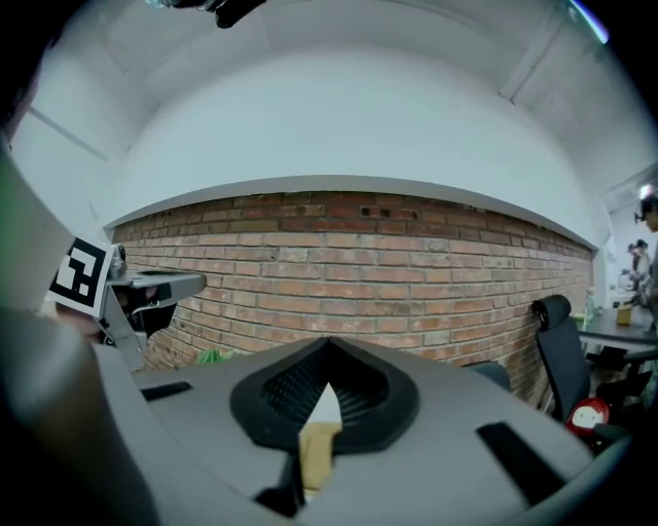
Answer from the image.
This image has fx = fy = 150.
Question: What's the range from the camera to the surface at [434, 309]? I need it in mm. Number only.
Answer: 486

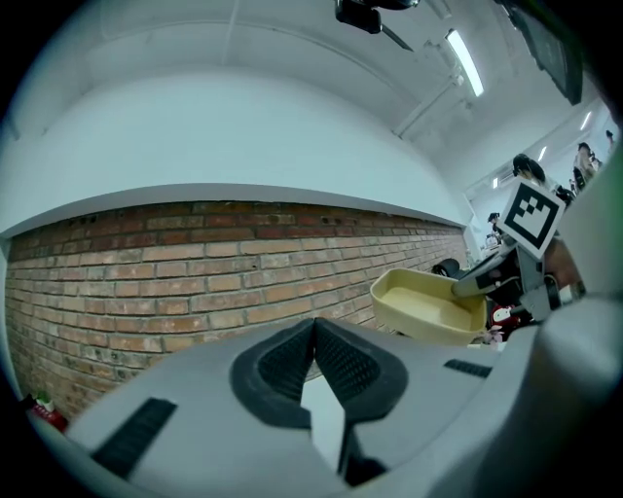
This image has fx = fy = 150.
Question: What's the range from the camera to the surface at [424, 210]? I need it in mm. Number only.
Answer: 998

